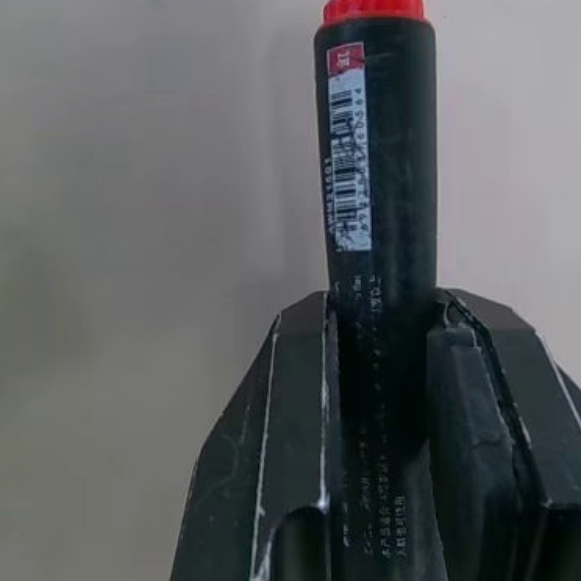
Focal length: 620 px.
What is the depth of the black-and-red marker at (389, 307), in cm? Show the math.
Real size ≈ 1.4 cm
Endpoints: (335, 309), (433, 306)
Size in pixels = √((433 - 335)² + (309 - 306)²) = 98 px
Distance from the camera = focal length · real size / size in pixels = 620 · 1.4 / 98 = 8.9 cm
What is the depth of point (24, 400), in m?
0.098
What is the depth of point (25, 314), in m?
0.100
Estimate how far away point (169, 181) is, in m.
0.111
